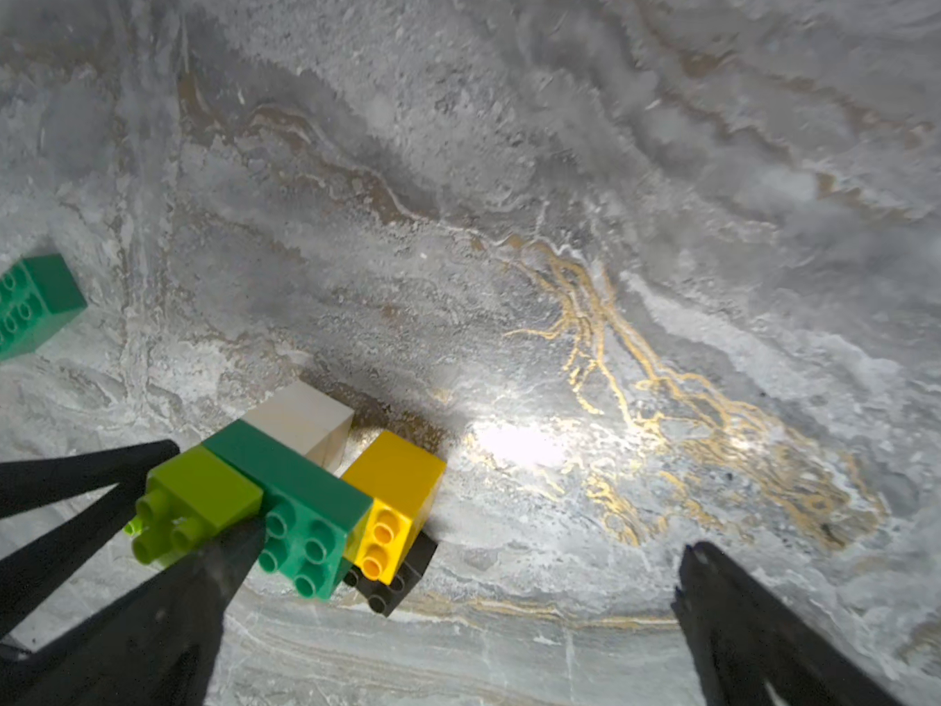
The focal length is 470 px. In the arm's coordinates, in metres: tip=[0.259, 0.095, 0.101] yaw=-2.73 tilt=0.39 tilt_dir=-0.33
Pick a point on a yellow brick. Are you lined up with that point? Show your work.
Yellow brick: at (395, 470)
Spot straight below the gripper: (534, 394)
Gap right in the picture ≈ -0.052 m
Gap up in the picture ≈ -0.029 m
Picture right, in the arm's axes = (cos(yaw), sin(yaw)) = (cos(-2.73), sin(-2.73)) = (-0.916, -0.400)
Picture up, in the arm's axes = (-sin(yaw), cos(yaw)) = (0.400, -0.916)
Move = gap right × picture right + gap up × picture up = -0.052 × (-0.916, -0.400) + (-0.029) × (0.400, -0.916) = (0.036, 0.047) m
New position = tip + move = (0.259, 0.095) + (0.036, 0.047) = (0.295, 0.142) m
Distance to move = √(0.036² + 0.047²) = 0.059 m
Lined up (within 0.02 m)? 0.059 ≥ 0.02, so no
